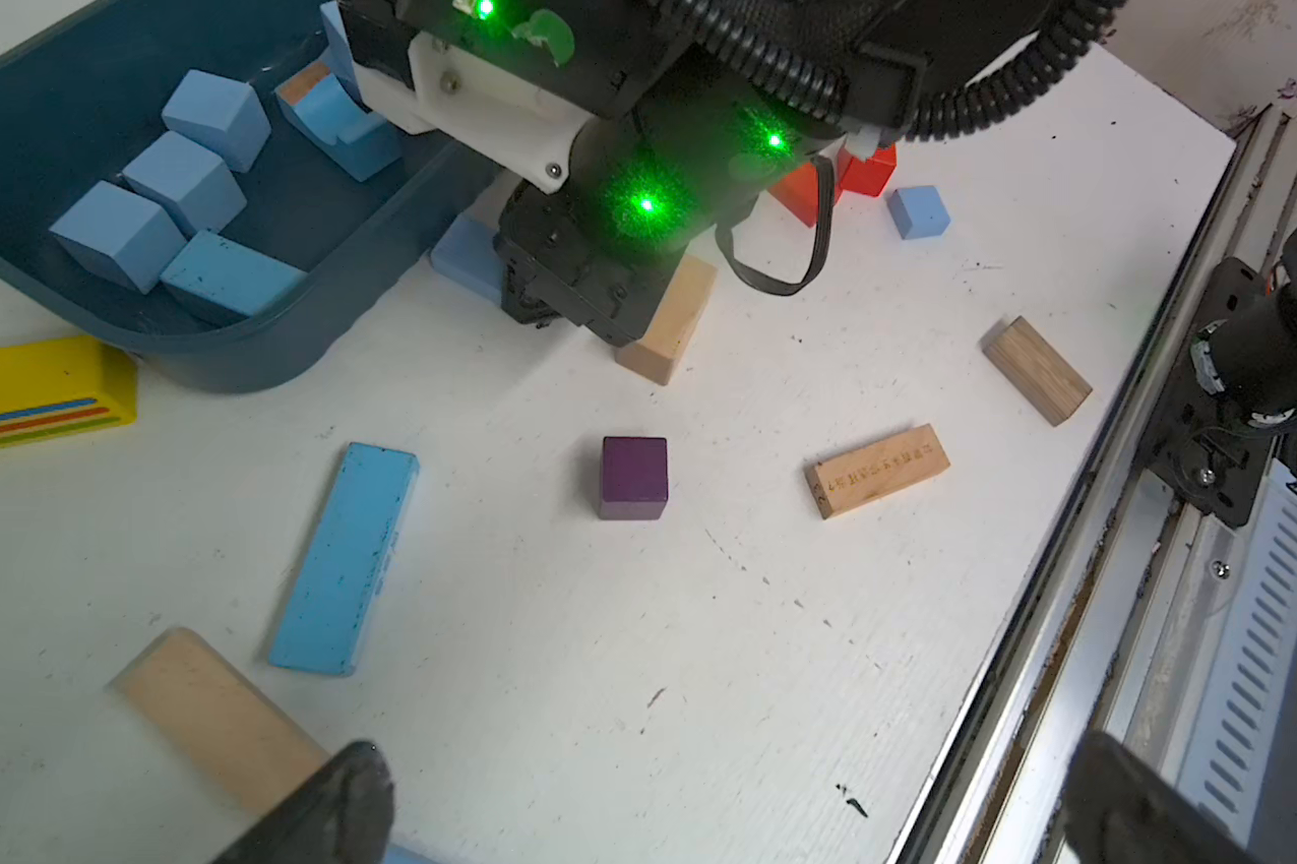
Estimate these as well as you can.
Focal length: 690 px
Should the camera swing right or left to bring the dark teal plastic tub @ (37, 127) toward the centre of the view? Answer in JSON.
Answer: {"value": "left"}
Suppose the image is mirrored top-to-bottom; is the small cube @ (212, 110) then positioned lower in it than the blue block @ (349, 555)? Answer in JSON.
Answer: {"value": "yes"}
With pixel rows counted downward from the top edge, which has the smaller row number, the blue block @ (349, 555) or the small cube @ (212, 110)? Answer in JSON.
Answer: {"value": "the small cube"}
